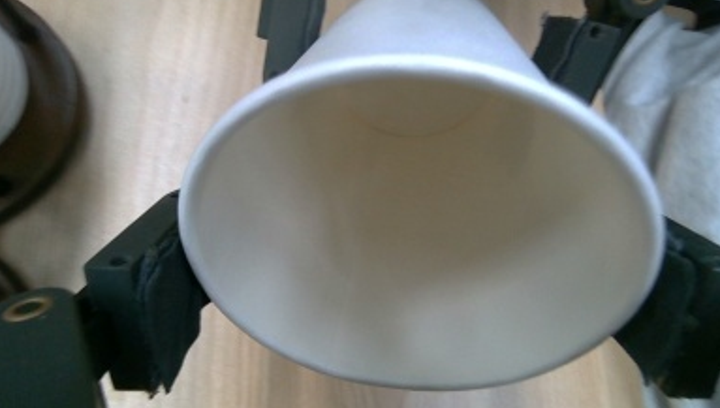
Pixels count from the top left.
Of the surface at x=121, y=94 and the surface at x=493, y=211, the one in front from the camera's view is the surface at x=493, y=211.
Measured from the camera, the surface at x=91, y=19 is 17.8 cm away.
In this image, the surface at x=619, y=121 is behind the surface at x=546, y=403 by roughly 4.6 cm.
